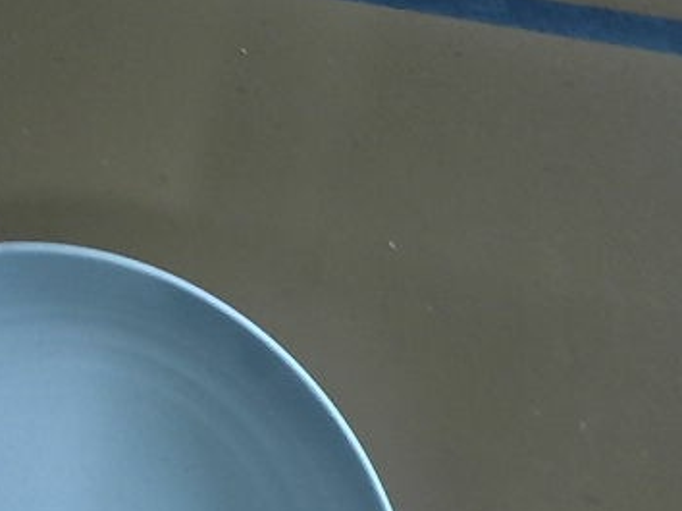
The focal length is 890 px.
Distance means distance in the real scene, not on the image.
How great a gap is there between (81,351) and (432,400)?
11.0cm

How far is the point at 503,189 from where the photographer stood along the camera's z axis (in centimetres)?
27.2

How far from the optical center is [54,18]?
0.285 metres

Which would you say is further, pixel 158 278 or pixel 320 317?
pixel 320 317

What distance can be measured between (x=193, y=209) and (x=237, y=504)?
0.093 m

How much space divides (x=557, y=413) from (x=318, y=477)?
2.93 inches

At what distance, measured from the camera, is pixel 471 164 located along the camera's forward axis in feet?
0.895

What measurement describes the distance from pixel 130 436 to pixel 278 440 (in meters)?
0.049

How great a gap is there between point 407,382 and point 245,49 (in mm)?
116

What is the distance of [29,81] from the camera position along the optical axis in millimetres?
286

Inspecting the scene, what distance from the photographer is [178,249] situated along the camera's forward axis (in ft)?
0.928

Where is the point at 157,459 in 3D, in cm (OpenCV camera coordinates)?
(-5.8, 6.4, 28.0)

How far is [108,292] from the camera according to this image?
10.42 inches

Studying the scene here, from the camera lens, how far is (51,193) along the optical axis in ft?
0.940

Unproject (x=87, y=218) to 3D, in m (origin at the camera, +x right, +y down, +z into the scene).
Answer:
(-0.082, -0.012, 0.285)

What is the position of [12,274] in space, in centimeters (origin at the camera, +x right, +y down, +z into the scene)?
(-9.8, 0.6, 26.3)

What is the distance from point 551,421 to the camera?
0.272 meters

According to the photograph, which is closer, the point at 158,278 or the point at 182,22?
the point at 158,278

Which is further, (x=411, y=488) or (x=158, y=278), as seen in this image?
(x=411, y=488)

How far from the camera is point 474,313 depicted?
0.899 ft
